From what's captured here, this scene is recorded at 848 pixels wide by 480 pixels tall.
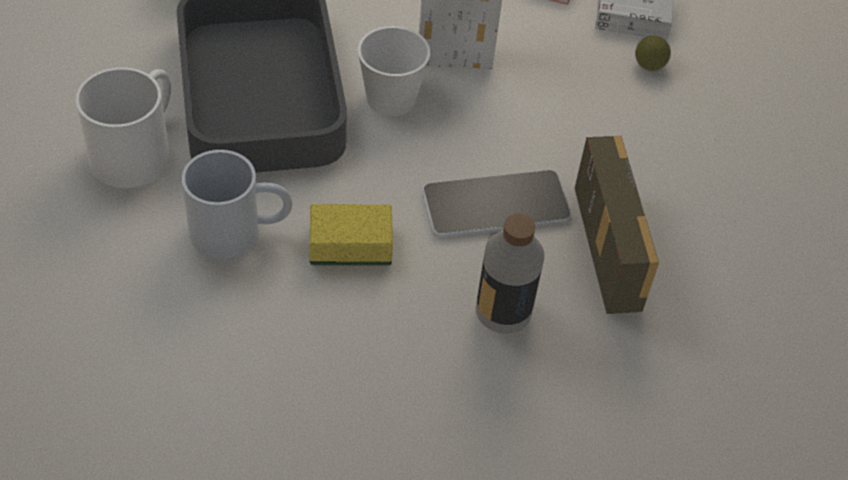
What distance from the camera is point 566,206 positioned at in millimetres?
1389

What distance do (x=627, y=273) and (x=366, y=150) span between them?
0.35 m

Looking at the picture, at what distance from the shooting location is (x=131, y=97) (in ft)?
4.55

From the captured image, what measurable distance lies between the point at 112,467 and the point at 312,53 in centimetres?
58.0

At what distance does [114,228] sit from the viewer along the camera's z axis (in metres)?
1.34

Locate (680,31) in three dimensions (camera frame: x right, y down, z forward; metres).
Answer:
(0.322, -0.261, 1.593)

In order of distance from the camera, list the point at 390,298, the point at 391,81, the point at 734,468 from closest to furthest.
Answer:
the point at 734,468
the point at 390,298
the point at 391,81

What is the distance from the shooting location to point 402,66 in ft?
4.87

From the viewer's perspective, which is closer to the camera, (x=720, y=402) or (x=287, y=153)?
(x=720, y=402)

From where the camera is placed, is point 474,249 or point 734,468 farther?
point 474,249

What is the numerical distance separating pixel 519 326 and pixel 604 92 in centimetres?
37.0

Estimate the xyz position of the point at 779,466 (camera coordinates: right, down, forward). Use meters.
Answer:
(0.339, 0.216, 1.212)

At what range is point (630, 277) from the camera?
4.147 ft

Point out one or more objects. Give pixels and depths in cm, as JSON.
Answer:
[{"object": "bin", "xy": [262, 81], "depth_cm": 148.7}, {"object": "sponge", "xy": [351, 234], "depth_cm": 131.0}]

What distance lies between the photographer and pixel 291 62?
151.0 centimetres

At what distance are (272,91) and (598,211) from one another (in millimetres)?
416

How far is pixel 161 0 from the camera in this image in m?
1.57

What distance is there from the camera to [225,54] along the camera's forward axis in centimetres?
151.2
